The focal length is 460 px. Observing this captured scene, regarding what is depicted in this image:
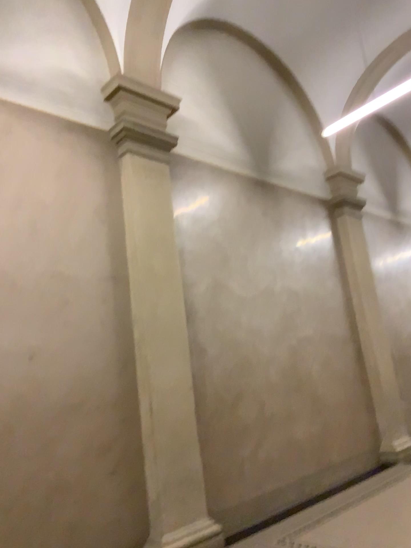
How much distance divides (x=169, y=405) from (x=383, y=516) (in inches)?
88.3

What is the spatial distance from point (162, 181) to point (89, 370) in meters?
2.11

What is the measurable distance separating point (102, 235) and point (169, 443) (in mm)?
2083

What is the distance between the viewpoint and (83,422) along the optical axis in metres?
3.89

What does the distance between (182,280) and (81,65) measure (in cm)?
260

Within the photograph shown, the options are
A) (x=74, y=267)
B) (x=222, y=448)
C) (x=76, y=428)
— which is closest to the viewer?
(x=76, y=428)

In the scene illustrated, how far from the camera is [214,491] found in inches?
185

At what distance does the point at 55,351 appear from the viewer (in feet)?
12.7

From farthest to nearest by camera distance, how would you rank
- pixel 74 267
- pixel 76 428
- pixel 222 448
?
pixel 222 448 > pixel 74 267 > pixel 76 428

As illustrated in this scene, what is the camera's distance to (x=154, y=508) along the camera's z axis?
4033mm

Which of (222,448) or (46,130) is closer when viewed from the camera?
(46,130)

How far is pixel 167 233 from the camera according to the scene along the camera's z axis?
15.7ft

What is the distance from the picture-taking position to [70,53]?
489 centimetres

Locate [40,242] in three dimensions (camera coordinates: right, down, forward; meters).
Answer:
(-1.45, -0.28, 4.01)

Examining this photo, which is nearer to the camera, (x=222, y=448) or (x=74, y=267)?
(x=74, y=267)

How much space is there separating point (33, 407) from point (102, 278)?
4.33ft

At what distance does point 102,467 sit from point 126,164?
9.61ft

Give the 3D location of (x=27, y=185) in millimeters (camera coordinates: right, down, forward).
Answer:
(-1583, -781, 4047)

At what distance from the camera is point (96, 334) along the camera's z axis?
4194 mm

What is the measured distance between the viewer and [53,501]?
357 cm

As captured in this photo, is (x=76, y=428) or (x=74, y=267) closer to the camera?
(x=76, y=428)

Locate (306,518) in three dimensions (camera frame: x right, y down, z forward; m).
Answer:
(1.01, 2.45, 4.60)

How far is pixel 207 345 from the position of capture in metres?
5.00
